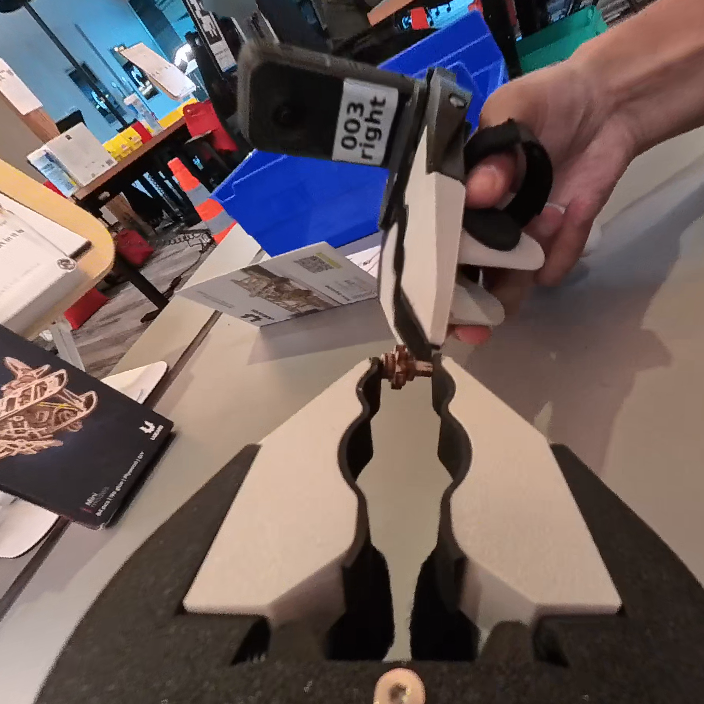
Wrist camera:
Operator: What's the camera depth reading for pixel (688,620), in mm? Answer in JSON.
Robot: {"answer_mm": 50}
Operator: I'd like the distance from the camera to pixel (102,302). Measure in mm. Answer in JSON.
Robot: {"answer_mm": 4289}
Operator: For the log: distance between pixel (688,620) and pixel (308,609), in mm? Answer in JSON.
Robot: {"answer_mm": 57}
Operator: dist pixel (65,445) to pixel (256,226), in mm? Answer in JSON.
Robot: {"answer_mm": 285}
